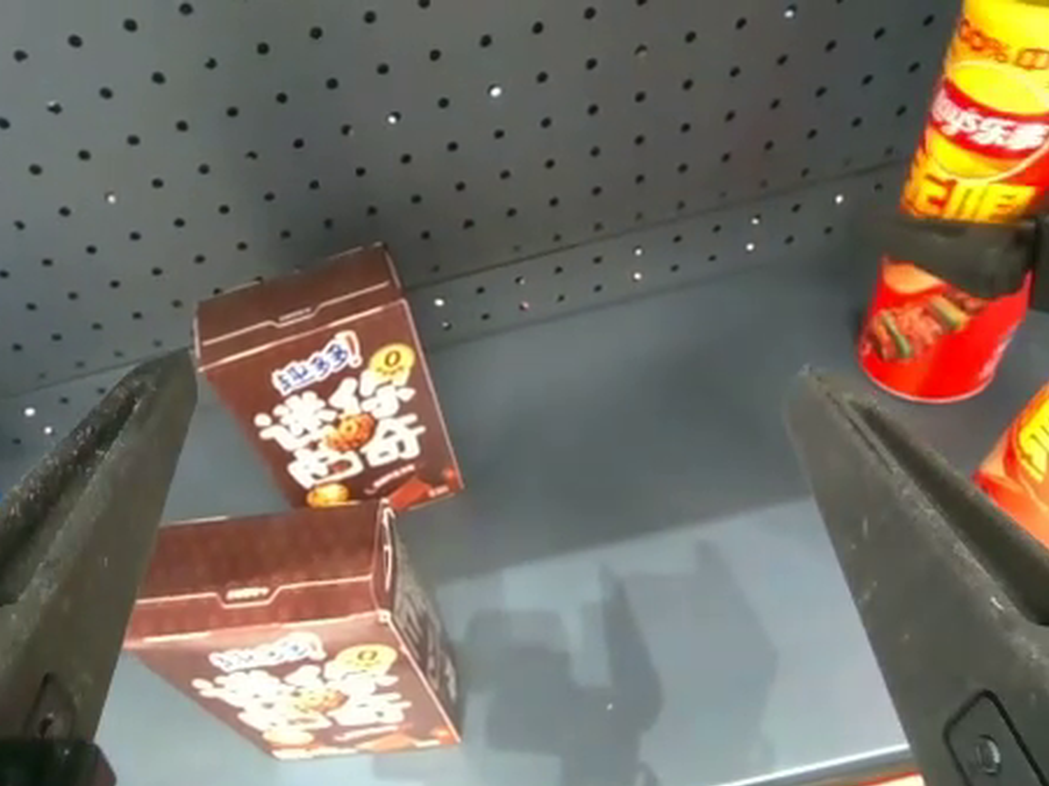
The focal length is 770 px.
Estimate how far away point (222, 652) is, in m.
0.25
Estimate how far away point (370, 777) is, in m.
0.35
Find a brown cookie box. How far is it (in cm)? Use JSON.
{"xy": [308, 352], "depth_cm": 32.7}
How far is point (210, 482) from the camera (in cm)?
47.4
